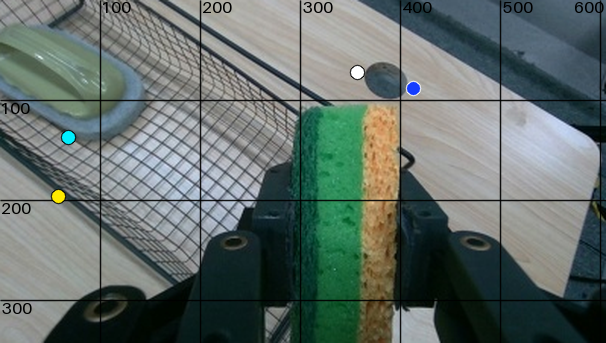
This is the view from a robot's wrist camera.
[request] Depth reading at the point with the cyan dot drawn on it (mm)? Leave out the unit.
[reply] 301
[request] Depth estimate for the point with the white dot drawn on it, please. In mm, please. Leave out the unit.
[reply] 366
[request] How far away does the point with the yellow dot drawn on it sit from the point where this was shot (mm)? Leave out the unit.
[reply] 284
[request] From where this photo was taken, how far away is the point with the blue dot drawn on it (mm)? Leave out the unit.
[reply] 366
